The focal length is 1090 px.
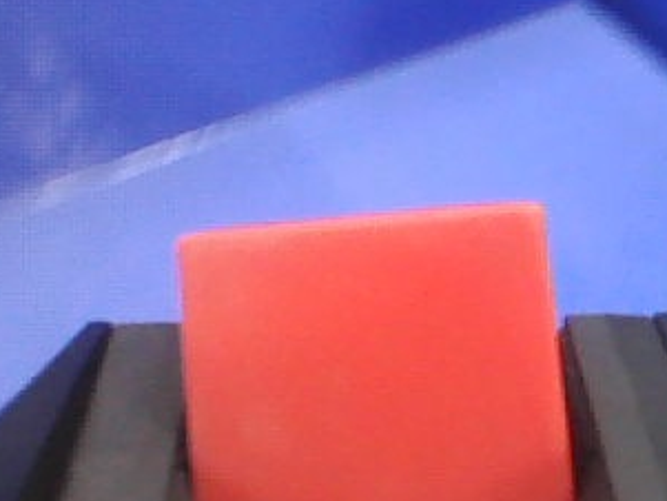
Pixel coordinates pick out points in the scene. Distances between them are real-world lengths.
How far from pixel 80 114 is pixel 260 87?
0.08 m

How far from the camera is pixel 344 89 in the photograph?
0.50 meters

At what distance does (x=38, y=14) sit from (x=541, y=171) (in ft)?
0.73

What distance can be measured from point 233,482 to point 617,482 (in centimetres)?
3.3

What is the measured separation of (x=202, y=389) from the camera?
9.9 centimetres

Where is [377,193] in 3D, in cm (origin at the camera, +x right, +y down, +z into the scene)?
(1.8, -2.4, 45.7)

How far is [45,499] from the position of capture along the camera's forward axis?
87 mm

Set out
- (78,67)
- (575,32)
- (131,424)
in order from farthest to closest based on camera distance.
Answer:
(575,32)
(78,67)
(131,424)

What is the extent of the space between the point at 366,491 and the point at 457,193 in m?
0.37

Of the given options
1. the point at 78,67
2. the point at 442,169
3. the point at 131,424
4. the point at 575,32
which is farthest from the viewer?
the point at 575,32

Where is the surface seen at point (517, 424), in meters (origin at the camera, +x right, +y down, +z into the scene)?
(0.017, 0.016, 0.101)

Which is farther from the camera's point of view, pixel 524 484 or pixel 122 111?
pixel 122 111

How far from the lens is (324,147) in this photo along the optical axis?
18.57 inches

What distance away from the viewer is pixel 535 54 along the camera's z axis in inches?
20.87

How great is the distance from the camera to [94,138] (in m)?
0.44

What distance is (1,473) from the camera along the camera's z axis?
0.285ft

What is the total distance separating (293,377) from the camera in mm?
99

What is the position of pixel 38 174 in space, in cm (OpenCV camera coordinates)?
(-11.6, -3.0, 43.5)

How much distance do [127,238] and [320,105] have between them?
0.371ft

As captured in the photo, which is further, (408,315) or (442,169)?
(442,169)

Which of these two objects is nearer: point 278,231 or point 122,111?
point 278,231

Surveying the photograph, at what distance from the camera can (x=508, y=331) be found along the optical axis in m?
0.10

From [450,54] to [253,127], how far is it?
4.42 inches
